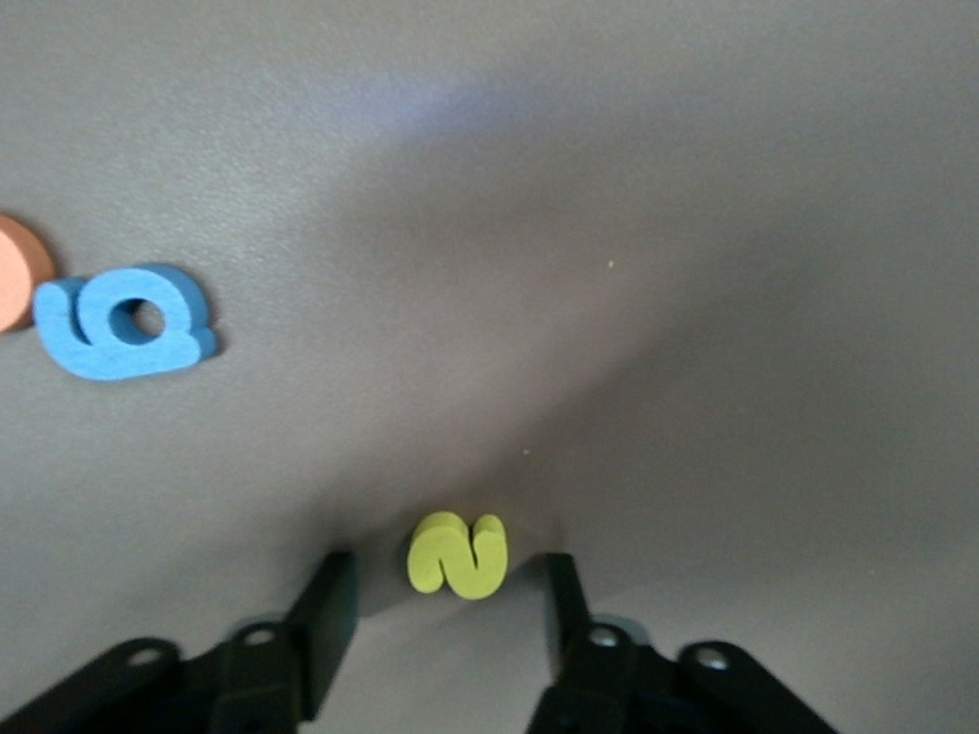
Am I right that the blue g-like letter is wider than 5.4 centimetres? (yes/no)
No
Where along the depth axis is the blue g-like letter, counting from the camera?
13.2 centimetres
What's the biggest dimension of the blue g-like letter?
3.6 centimetres
